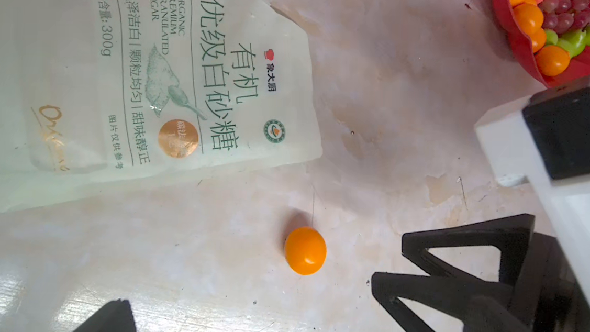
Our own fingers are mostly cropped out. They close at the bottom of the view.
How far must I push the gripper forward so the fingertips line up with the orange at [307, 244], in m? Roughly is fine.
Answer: 0.13 m
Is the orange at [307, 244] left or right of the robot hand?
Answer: right
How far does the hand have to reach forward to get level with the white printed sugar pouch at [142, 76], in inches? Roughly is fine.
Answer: 6 in
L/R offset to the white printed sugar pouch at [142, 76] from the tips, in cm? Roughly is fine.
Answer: 10 cm left
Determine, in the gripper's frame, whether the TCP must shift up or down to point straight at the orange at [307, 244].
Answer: down
